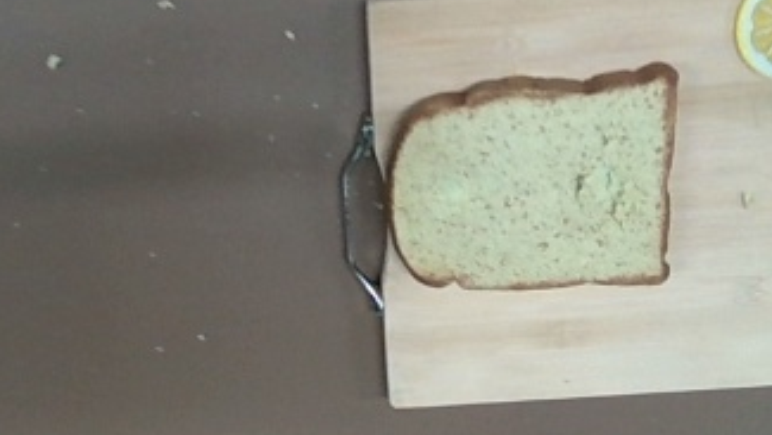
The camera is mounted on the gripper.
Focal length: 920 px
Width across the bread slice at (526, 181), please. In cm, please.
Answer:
Edge to edge, the bread slice at (526, 181) spans 14.2 cm.
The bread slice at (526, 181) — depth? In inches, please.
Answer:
The camera sees the bread slice at (526, 181) at a depth of 18.2 in.
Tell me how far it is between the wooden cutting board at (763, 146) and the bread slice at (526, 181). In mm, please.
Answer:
Going straight from the wooden cutting board at (763, 146) to the bread slice at (526, 181) covers 126 mm.
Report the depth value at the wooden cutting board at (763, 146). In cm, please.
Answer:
The wooden cutting board at (763, 146) is at a depth of 46.9 cm.
